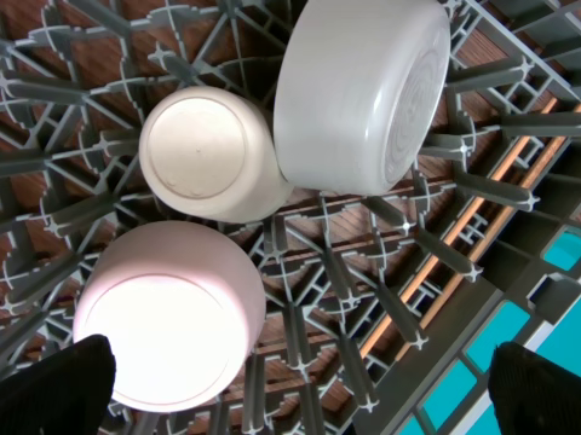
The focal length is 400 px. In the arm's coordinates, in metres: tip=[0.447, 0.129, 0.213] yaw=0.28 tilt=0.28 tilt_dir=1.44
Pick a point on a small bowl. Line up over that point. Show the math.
Small bowl: pixel (368, 50)
Where the gripper would land: (272, 212)
Gap right in the picture ≈ 0.036 m
Gap up in the picture ≈ 0.088 m
Picture right, in the arm's axes = (cos(yaw), sin(yaw)) = (cos(0.28), sin(0.28)) = (0.961, 0.276)
Picture up, in the arm's axes = (-sin(yaw), cos(yaw)) = (-0.276, 0.961)
Move = gap right × picture right + gap up × picture up = 0.036 × (0.961, 0.276) + 0.088 × (-0.276, 0.961) = (0.010, 0.095) m
Goal = tip + move = (0.447, 0.129) + (0.010, 0.095) = (0.457, 0.224) m
Length of the move = √(0.010² + 0.095²) = 0.096 m
Lined up before the move (within 0.02 m)? 0.096 ≥ 0.02, so no
